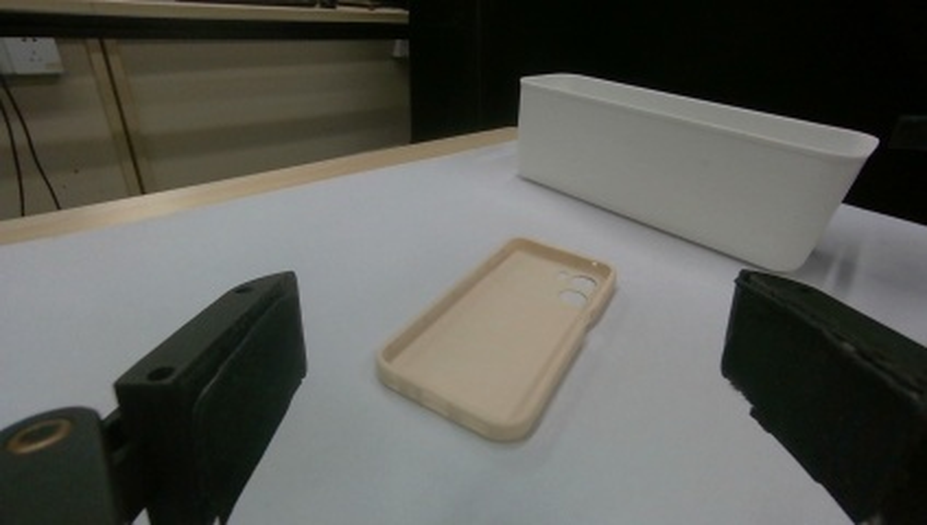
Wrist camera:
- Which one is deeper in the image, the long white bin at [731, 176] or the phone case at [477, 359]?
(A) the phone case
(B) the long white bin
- B
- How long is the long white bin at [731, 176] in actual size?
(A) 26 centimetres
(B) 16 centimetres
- A
